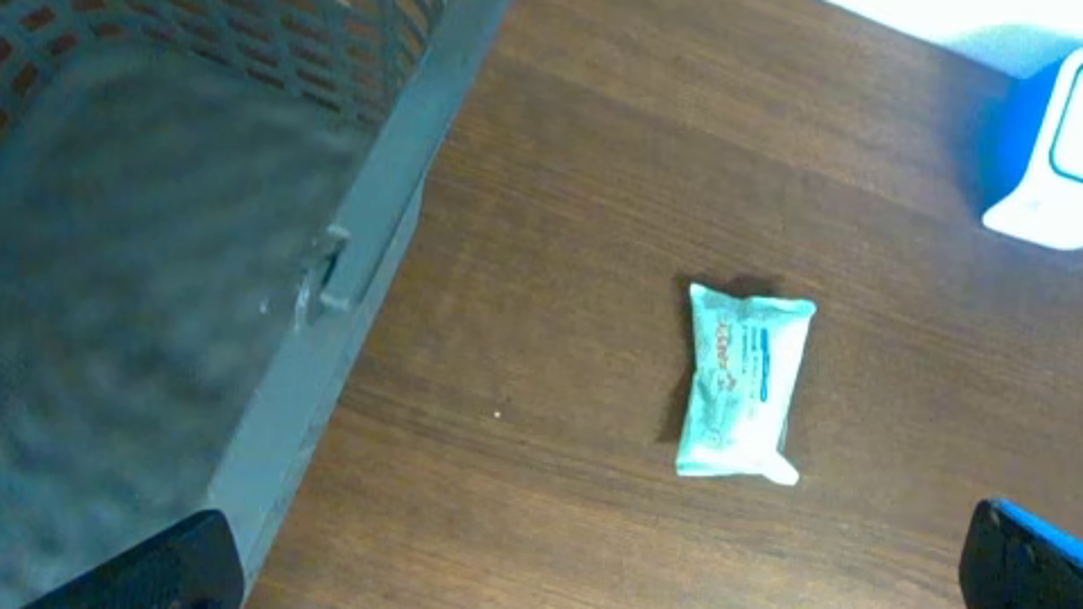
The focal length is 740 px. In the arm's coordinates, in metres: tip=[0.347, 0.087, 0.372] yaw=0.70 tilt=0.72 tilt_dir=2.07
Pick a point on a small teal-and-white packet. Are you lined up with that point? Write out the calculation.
Small teal-and-white packet: pixel (752, 330)
Going straight down, the gripper lands at: (495, 487)
Offset right in the picture ~ 0.165 m
Offset up in the picture ~ 0.103 m
Picture right, in the arm's axes = (cos(yaw), sin(yaw)) = (cos(0.70), sin(0.70)) = (0.765, 0.644)
Picture up, in the arm's axes = (-sin(yaw), cos(yaw)) = (-0.644, 0.765)
Move = offset right * picture right + offset up * picture up = 0.165 * (0.765, 0.644) + 0.103 * (-0.644, 0.765) = (0.060, 0.185) m
Goal = tip + move = (0.347, 0.087) + (0.060, 0.185) = (0.407, 0.272) m
Length of the move = sqrt(0.060**2 + 0.185**2) = 0.194 m
Lined up (within 0.02 m)? 0.194 >= 0.02, so no
